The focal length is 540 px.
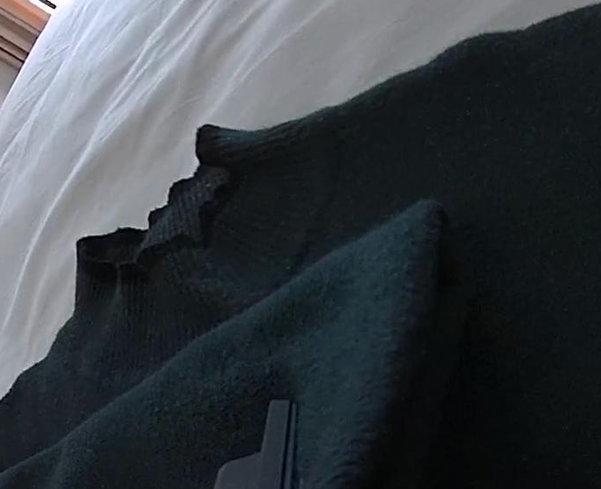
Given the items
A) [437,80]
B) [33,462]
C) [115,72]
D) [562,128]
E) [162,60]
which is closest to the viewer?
[562,128]

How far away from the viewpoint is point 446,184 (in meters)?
0.14

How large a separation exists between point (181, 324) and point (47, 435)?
109 millimetres

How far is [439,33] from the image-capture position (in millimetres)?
179

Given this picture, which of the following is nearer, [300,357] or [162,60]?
[300,357]

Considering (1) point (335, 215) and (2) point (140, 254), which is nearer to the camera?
(1) point (335, 215)

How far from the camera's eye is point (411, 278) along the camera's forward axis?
0.12 metres

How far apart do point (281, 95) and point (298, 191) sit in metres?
0.07

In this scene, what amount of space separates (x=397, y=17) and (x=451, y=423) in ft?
0.52

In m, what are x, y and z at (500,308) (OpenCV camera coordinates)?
(0.047, 0.015, 0.118)

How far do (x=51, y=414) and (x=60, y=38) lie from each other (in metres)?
0.84

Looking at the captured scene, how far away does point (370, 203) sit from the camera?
157 mm

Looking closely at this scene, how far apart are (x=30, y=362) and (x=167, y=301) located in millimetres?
165

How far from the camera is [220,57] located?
293mm

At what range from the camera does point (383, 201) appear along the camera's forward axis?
0.505 ft

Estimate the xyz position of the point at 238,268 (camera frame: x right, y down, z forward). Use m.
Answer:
(-0.022, 0.008, 0.183)

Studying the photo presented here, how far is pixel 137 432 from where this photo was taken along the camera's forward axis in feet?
0.52

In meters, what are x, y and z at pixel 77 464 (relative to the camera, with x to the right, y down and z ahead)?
(-0.084, 0.081, 0.175)

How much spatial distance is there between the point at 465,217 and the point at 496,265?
0.02 metres

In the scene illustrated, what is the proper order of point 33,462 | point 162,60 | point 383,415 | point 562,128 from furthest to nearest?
point 162,60
point 33,462
point 562,128
point 383,415

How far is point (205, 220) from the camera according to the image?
0.666 ft

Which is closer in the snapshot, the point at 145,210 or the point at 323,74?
the point at 323,74

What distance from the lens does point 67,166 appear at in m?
0.41
